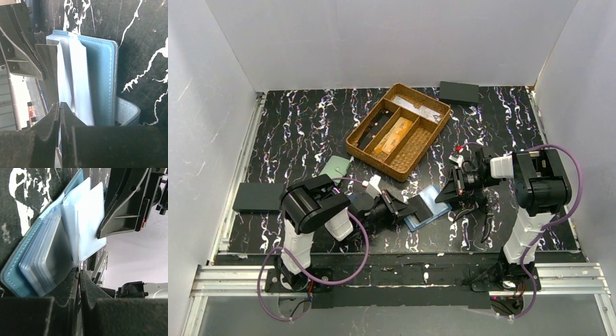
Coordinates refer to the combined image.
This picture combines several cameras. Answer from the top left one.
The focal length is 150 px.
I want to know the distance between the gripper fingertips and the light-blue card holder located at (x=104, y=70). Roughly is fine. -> Something like 6 cm.
